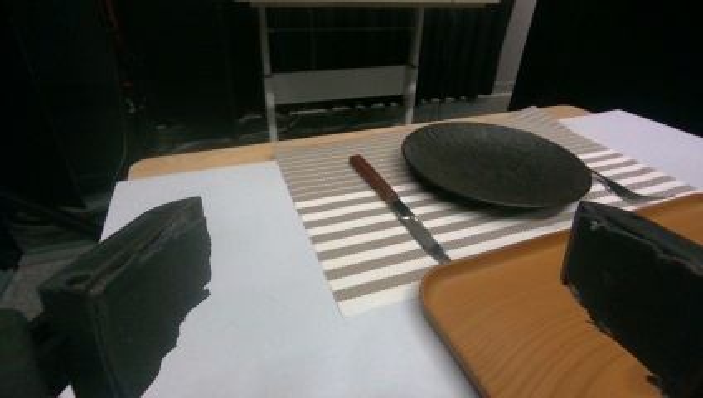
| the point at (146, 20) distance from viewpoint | 1.530 meters |
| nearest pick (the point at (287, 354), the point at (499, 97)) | The point at (287, 354) |
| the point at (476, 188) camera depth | 0.379 meters |
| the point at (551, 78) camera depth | 1.228 meters |
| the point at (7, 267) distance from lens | 1.107 meters |
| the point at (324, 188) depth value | 0.392 meters |
